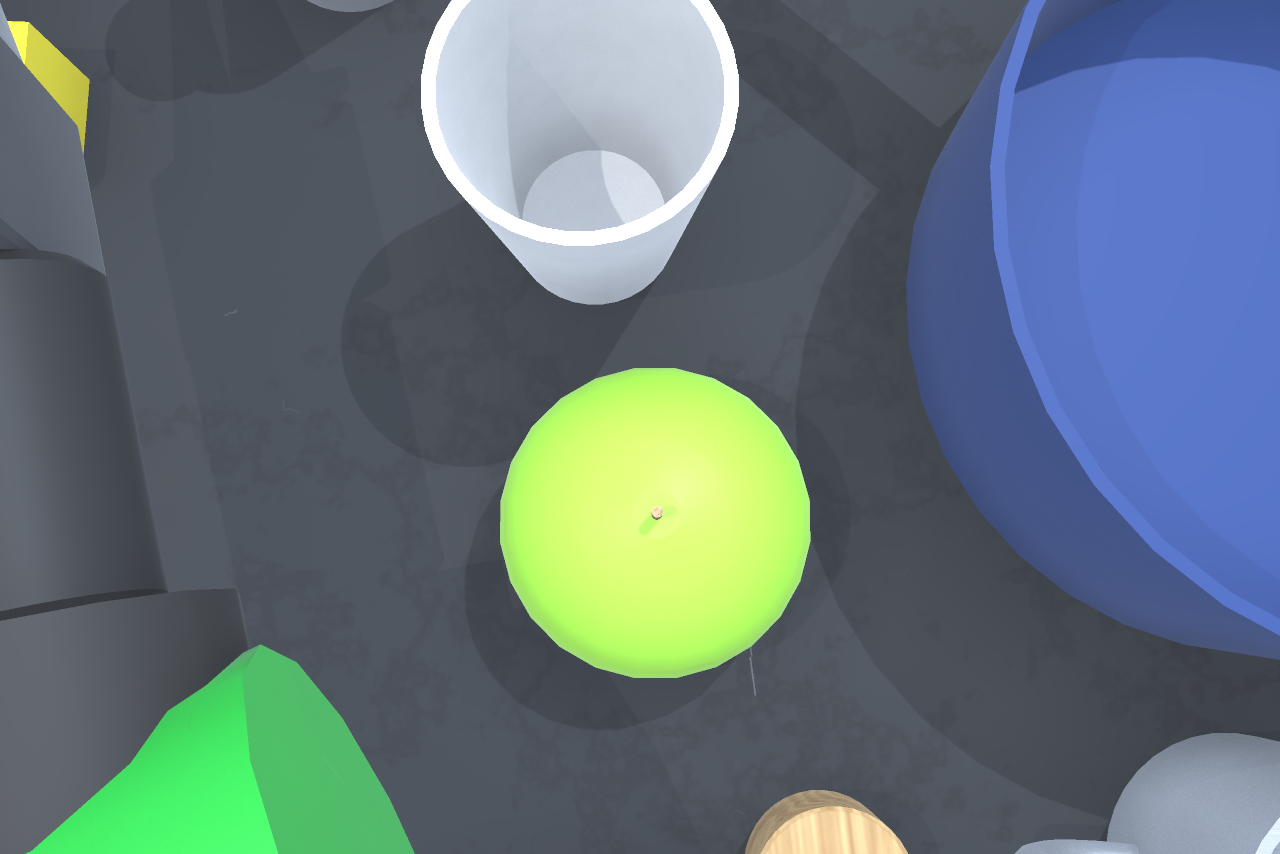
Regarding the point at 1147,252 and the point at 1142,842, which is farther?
the point at 1147,252

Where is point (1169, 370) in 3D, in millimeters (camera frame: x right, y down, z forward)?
(146, -16, 419)

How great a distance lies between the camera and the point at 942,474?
0.420 meters

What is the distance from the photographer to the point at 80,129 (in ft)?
1.397

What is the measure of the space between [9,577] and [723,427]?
0.536 ft

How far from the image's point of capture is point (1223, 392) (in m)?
0.419

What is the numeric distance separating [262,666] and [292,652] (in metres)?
0.148

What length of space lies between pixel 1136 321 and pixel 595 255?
0.575 feet

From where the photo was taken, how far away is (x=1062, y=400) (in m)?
0.418

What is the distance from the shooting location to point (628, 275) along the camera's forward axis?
0.374 m

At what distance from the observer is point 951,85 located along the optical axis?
17.02 inches

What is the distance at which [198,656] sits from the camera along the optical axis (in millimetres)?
261

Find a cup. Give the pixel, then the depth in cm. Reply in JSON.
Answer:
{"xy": [582, 129], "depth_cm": 41.1}

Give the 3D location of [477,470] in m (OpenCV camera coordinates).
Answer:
(-0.045, 0.012, 0.420)

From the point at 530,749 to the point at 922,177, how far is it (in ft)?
0.634

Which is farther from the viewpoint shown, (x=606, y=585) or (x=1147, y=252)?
(x=1147, y=252)

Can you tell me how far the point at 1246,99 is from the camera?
428 mm

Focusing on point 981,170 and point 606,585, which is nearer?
point 981,170
